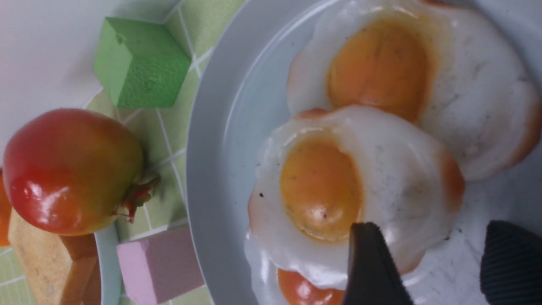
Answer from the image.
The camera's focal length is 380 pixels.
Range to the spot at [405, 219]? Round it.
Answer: 5in from the camera.
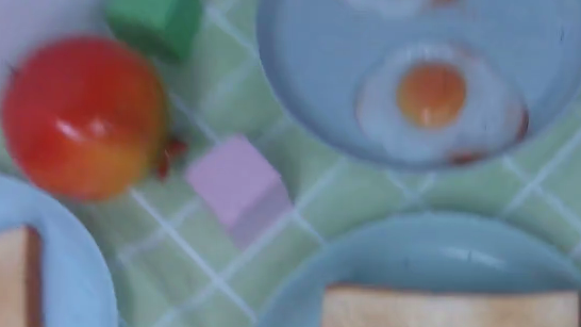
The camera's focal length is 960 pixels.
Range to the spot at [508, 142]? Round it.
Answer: 19in from the camera.
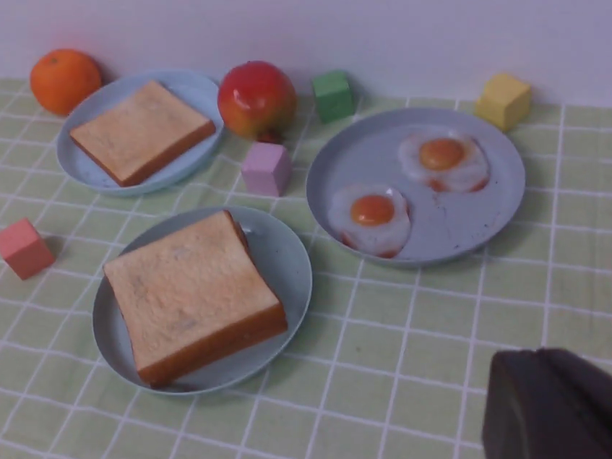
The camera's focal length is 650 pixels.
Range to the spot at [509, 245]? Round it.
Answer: 21in from the camera.
